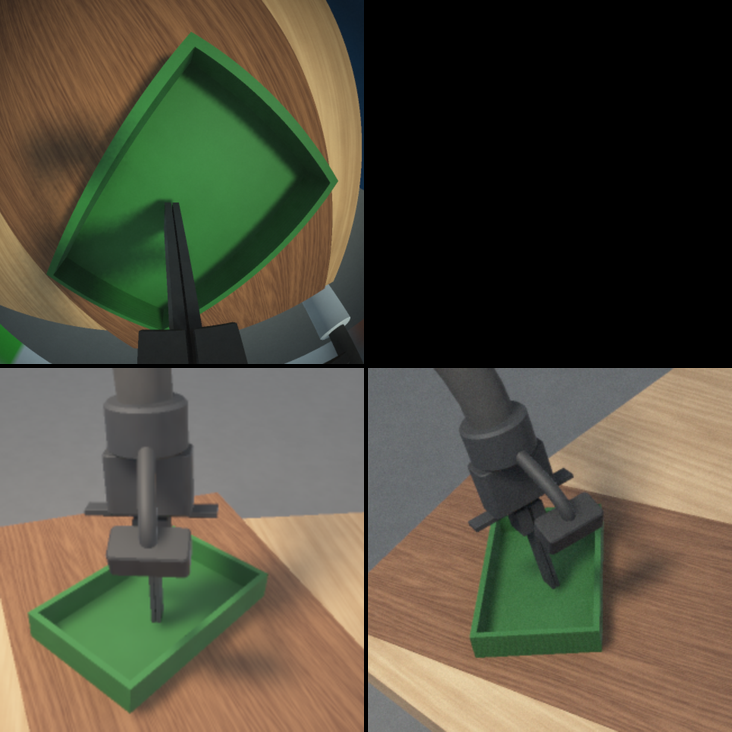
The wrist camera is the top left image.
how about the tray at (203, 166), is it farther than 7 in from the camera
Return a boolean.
False
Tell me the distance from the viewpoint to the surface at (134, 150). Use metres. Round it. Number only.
0.12
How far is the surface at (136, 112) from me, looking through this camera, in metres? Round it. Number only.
0.09
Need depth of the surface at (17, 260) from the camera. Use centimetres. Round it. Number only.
16
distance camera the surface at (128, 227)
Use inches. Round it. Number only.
5
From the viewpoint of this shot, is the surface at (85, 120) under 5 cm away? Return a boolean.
False
